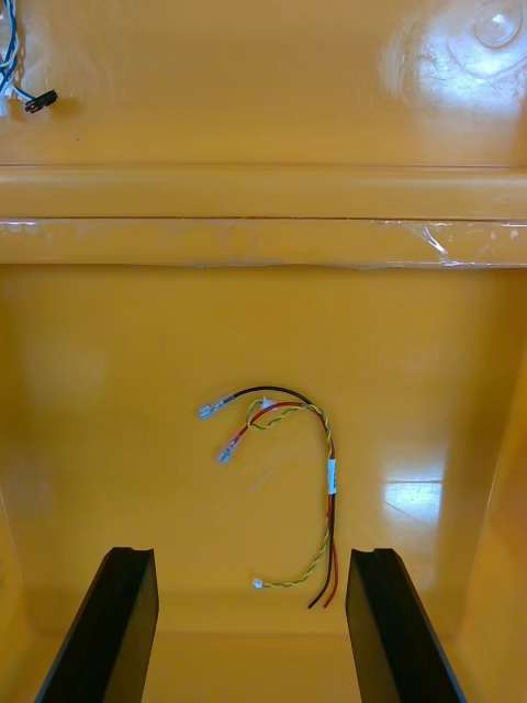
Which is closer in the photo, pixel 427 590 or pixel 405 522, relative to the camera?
pixel 405 522

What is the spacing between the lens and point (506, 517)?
0.250 meters

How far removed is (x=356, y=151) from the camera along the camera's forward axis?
0.197 metres

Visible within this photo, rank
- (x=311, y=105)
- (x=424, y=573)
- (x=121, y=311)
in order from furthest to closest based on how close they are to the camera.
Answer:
(x=424, y=573)
(x=121, y=311)
(x=311, y=105)

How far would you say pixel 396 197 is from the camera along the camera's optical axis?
0.473 ft

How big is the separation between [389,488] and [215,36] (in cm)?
25.1

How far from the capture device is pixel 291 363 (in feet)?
0.766

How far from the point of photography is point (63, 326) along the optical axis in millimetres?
226

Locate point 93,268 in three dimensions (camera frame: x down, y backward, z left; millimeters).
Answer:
(-41, -215, 80)

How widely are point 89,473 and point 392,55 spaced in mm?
266

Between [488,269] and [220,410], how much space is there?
0.517 feet

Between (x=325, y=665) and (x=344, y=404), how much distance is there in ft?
0.635

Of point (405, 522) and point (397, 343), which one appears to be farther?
point (405, 522)

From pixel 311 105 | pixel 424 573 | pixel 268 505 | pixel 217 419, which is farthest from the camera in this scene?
pixel 424 573

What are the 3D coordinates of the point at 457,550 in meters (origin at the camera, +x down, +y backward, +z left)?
(0.131, -0.281, -0.133)

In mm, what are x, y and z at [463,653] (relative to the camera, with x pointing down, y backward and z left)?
(206, -292, -143)

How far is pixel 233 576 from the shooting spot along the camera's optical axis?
28.8 cm

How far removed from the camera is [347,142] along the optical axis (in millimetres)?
196

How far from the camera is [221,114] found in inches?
7.54

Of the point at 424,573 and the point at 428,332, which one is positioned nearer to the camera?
the point at 428,332

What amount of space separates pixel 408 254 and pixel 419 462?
0.153m

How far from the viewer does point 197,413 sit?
244mm

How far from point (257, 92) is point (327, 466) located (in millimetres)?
198
